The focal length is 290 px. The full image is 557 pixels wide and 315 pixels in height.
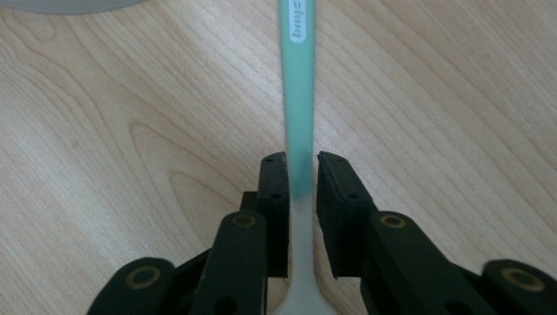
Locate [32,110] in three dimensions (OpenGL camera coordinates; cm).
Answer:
(-11.2, 2.1, -12.9)

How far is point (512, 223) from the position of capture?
0.127 meters

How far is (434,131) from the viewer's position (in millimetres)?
128

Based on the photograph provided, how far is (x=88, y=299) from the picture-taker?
0.128m

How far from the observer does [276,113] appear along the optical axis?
0.423 feet

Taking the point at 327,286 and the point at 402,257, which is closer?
the point at 402,257

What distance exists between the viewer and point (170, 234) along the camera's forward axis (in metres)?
0.128

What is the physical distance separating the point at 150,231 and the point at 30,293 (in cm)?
6.0

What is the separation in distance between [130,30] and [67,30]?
29mm

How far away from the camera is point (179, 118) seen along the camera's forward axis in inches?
5.07

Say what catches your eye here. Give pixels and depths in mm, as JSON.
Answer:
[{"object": "green handle", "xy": [297, 99], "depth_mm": 126}]

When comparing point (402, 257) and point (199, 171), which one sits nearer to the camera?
point (402, 257)

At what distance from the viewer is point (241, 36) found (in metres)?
0.129

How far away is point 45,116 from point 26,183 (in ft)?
0.103

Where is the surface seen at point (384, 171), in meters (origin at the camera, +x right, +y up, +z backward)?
(0.048, -0.006, -0.128)

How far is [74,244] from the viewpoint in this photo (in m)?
0.128

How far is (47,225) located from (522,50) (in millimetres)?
228
